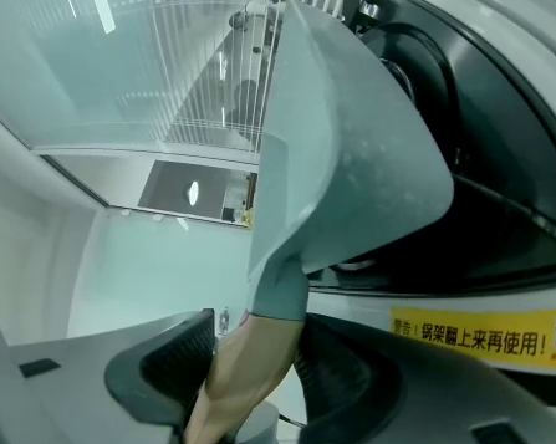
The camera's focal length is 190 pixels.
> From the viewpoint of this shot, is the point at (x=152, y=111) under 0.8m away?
yes
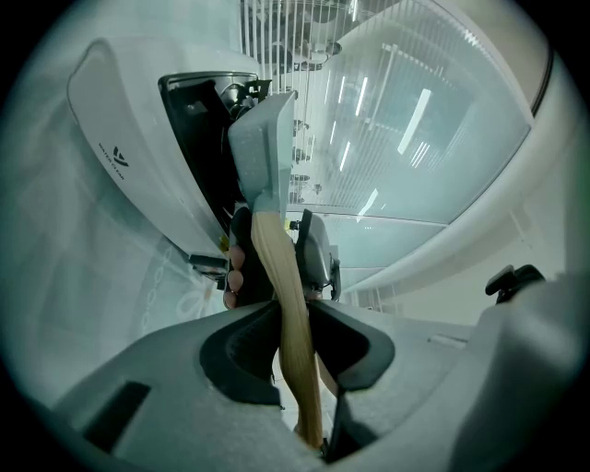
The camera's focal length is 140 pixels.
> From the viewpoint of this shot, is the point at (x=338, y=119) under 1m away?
yes
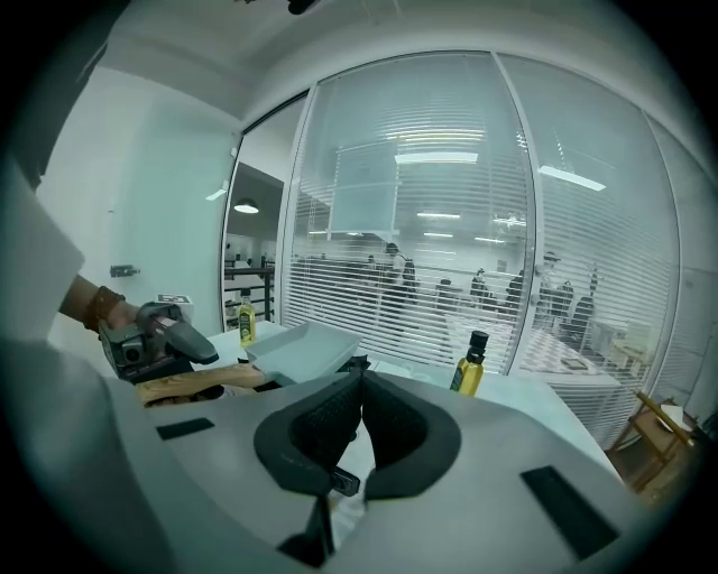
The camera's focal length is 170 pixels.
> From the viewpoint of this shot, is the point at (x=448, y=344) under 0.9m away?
yes
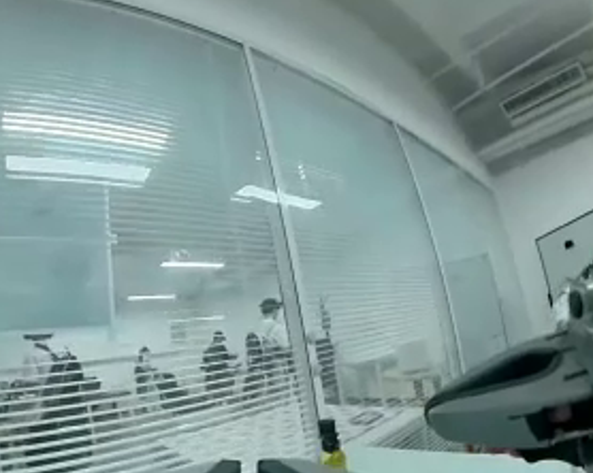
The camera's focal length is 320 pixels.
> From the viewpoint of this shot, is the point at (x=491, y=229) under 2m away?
no
